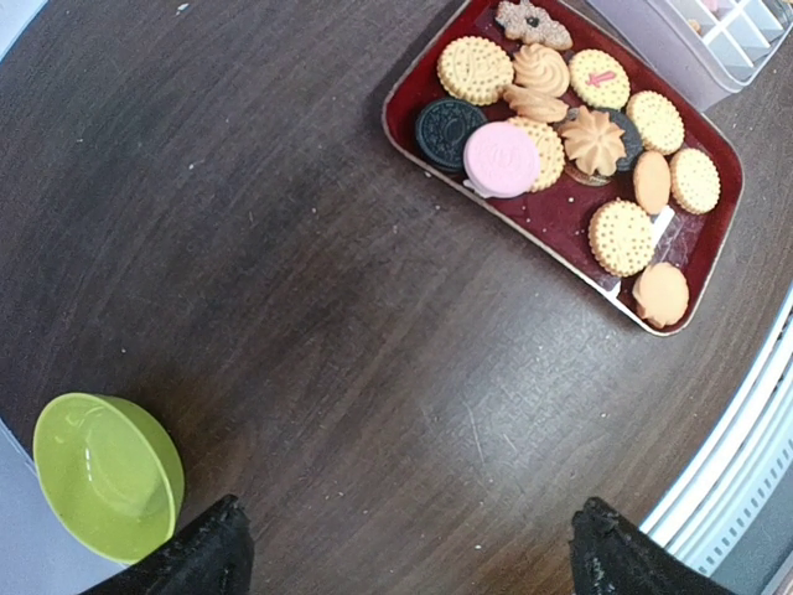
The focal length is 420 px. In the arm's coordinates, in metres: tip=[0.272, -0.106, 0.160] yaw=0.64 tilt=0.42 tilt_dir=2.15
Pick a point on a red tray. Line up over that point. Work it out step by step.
Red tray: pixel (552, 217)
Spot straight below the gripper: (403, 398)
Gap right in the image ≈ 0.091 m
Gap up in the image ≈ 0.112 m
Image right, in the arm's axes = (cos(yaw), sin(yaw)) = (cos(0.64), sin(0.64)) = (0.802, 0.597)
Image up, in the arm's axes = (-sin(yaw), cos(yaw)) = (-0.597, 0.802)
Move = gap right · image right + gap up · image up = 0.091 · (0.802, 0.597) + 0.112 · (-0.597, 0.802) = (0.006, 0.144) m
New position = tip + move = (0.272, -0.106) + (0.006, 0.144) = (0.278, 0.038) m
Length of the move = √(0.006² + 0.144²) = 0.144 m
Already lined up (within 0.02 m)? 0.144 ≥ 0.02, so no
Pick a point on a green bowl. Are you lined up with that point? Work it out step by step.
Green bowl: pixel (112, 474)
Spot straight below the gripper: (403, 398)
Gap right in the image ≈ -0.202 m
Gap up in the image ≈ -0.062 m
Image right, in the arm's axes = (cos(yaw), sin(yaw)) = (cos(0.64), sin(0.64)) = (0.802, 0.597)
Image up, in the arm's axes = (-sin(yaw), cos(yaw)) = (-0.597, 0.802)
Move = gap right · image right + gap up · image up = -0.202 · (0.802, 0.597) + (-0.062) · (-0.597, 0.802) = (-0.125, -0.170) m
New position = tip + move = (0.272, -0.106) + (-0.125, -0.170) = (0.147, -0.276) m
Length of the move = √((-0.125)² + (-0.170)²) = 0.211 m
Lined up (within 0.02 m)? 0.211 ≥ 0.02, so no
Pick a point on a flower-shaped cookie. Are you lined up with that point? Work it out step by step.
Flower-shaped cookie: pixel (524, 21)
Spot straight below the gripper: (403, 398)
Gap right in the image ≈ 0.079 m
Gap up in the image ≈ 0.249 m
Image right, in the arm's axes = (cos(yaw), sin(yaw)) = (cos(0.64), sin(0.64)) = (0.802, 0.597)
Image up, in the arm's axes = (-sin(yaw), cos(yaw)) = (-0.597, 0.802)
Move = gap right · image right + gap up · image up = 0.079 · (0.802, 0.597) + 0.249 · (-0.597, 0.802) = (-0.085, 0.247) m
New position = tip + move = (0.272, -0.106) + (-0.085, 0.247) = (0.187, 0.141) m
Length of the move = √((-0.085)² + 0.247²) = 0.261 m
Lined up (within 0.02 m)? 0.261 ≥ 0.02, so no
